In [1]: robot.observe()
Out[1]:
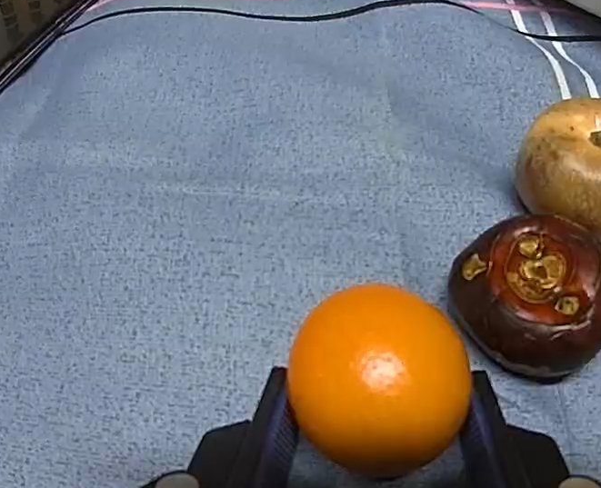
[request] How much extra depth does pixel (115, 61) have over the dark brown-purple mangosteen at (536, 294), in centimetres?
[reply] 9.1
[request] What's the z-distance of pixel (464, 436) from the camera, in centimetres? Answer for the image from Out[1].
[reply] 10.5
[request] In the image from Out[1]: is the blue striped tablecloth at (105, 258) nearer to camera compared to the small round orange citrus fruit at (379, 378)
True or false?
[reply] False
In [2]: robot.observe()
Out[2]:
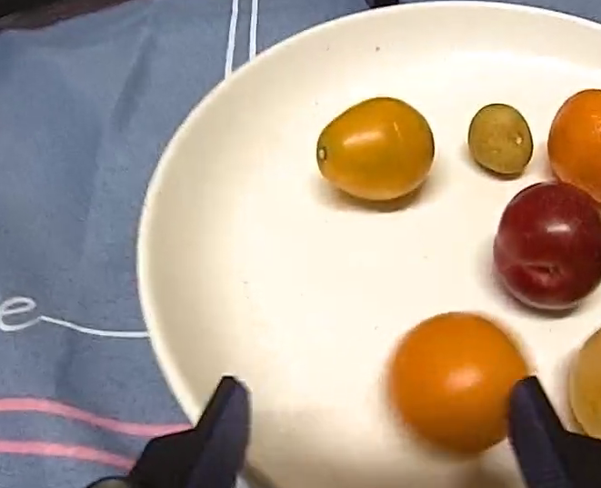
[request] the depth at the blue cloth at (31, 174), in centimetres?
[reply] 24.8
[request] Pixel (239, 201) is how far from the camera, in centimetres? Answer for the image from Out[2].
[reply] 20.8
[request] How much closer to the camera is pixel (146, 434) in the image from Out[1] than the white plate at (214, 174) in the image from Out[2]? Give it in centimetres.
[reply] 8.4
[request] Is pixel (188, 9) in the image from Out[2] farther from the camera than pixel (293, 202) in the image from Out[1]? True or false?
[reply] True
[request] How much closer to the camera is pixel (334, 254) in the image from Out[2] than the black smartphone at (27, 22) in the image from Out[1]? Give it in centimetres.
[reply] 3.1
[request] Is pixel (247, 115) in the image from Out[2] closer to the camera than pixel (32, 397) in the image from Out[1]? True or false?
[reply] False
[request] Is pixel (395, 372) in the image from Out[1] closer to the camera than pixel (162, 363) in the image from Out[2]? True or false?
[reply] True
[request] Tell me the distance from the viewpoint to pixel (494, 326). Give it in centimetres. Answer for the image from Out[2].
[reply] 13.3
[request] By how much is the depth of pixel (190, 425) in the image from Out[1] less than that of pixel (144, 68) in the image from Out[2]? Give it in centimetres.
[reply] 17.3
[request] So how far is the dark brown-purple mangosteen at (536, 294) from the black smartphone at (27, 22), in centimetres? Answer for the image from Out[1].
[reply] 24.4
